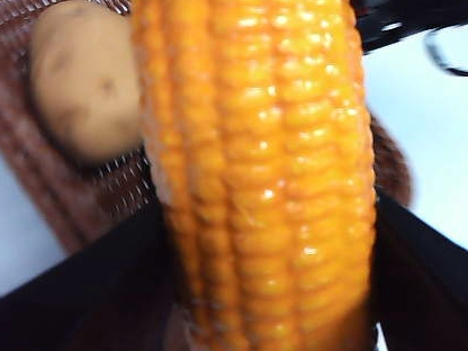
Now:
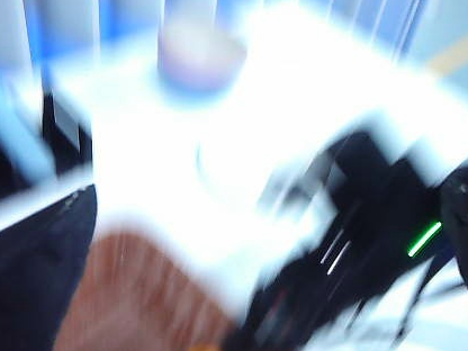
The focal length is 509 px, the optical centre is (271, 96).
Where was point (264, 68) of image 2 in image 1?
out of view
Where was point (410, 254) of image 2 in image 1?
on the gripper
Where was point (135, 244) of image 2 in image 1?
on the gripper
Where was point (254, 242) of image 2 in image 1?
hidden
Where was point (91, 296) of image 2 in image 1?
on the gripper
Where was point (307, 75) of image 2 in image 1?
out of view
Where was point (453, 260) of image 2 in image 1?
on the gripper
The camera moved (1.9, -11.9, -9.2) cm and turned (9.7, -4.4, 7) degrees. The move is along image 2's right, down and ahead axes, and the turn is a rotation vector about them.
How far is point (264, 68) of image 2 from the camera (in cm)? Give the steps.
Same point in image 1: out of view, so can't triangulate
Depth: about 99.1 cm
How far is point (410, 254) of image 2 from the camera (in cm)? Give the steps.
Same point in image 1: it moves with the camera, so can't triangulate
Depth: about 9.7 cm
